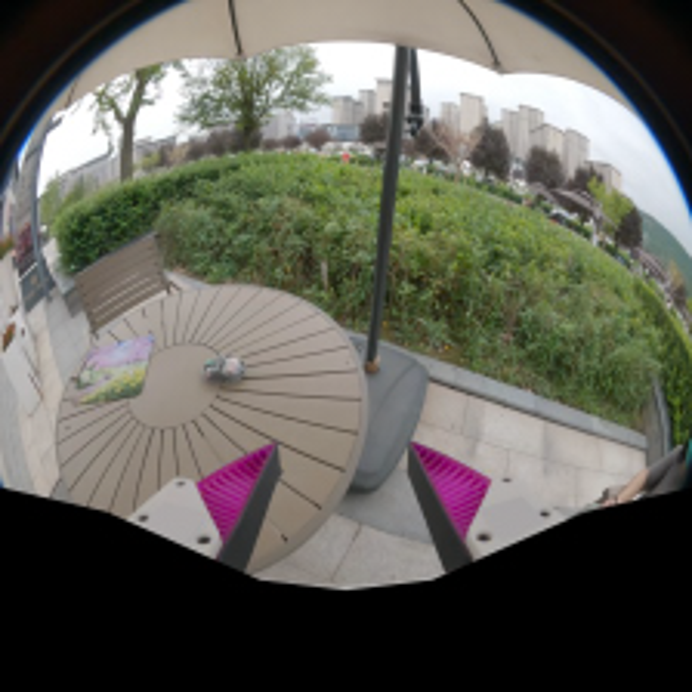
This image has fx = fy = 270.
(1) By how much does the camera's distance to the point at <180, 267> exceed its distance to the round wooden slatted table @ <264, 418>? I need it in inches. No need to be exact. Answer in JSON.
Solution: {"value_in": 81}
(2) Quick one: depth of the dark umbrella pole @ <387, 217>? I need it in inches. No need to be exact. Answer in JSON.
Solution: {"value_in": 35}
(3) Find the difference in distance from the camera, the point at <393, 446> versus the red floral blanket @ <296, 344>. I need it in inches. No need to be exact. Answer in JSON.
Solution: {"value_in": null}
